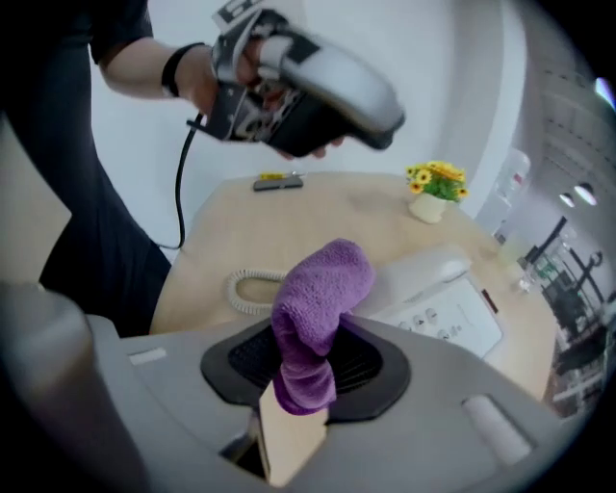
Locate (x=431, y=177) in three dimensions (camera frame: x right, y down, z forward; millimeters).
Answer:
(322, -173, 295)

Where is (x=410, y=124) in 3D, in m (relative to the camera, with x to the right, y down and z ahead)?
(0.529, -0.622, 0.538)

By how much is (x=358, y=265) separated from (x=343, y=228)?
9.02 inches

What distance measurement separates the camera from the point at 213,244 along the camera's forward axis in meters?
0.271

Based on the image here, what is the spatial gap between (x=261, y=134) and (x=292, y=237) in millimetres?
197

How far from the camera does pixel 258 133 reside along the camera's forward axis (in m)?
0.116

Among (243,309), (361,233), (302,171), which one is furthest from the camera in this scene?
(302,171)

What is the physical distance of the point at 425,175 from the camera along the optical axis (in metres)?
0.277

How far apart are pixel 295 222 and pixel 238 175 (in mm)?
432

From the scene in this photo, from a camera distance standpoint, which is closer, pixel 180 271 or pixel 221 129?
pixel 221 129

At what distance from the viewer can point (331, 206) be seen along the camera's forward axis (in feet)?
1.275

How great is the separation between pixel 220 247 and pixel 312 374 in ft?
0.874

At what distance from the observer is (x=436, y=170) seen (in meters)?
0.270

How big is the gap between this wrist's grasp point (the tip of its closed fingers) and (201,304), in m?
0.173

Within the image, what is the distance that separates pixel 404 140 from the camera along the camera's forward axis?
0.594 metres

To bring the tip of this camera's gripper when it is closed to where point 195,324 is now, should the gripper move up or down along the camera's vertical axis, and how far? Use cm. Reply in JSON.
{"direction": "down", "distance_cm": 5.9}

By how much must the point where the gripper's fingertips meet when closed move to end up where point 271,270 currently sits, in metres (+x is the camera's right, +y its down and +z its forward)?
(-0.050, -0.012, 0.111)

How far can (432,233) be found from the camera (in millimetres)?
321

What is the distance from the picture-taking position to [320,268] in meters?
0.095

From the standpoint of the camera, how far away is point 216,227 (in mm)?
310

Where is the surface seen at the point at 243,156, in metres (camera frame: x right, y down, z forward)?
(-0.271, -0.358, 0.515)

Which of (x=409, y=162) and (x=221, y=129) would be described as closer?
(x=221, y=129)

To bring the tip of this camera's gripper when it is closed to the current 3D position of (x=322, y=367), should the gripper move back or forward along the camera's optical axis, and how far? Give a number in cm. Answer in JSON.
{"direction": "back", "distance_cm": 2.0}

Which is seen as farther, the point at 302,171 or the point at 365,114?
the point at 302,171

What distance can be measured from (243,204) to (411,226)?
0.465m

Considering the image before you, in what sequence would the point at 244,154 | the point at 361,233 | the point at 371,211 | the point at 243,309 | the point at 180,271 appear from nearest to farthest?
the point at 243,309
the point at 180,271
the point at 361,233
the point at 371,211
the point at 244,154

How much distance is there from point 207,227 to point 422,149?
43.38 inches
